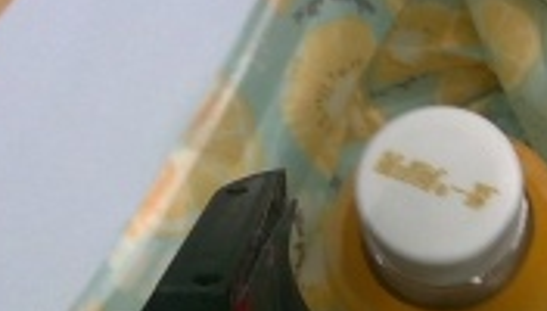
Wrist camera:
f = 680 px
[request] Could you estimate how far the point at (228, 272) is from the camera (cm)? Leave out the unit.
[reply] 8.0
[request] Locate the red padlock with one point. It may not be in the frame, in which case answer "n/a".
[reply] n/a
[request] The point at (511, 293) is how far from the camera (cm)? Leave out the unit.
[reply] 13.3
[request] Does this frame include the white cap? True or false?
[reply] True.
